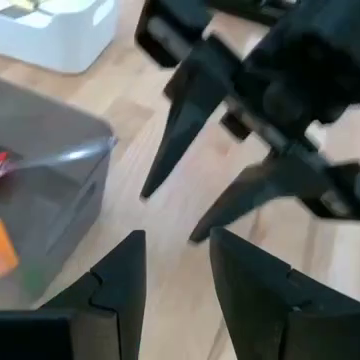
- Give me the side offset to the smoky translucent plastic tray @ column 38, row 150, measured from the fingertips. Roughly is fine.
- 11 cm left
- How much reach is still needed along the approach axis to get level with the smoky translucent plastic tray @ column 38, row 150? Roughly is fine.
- 20 cm
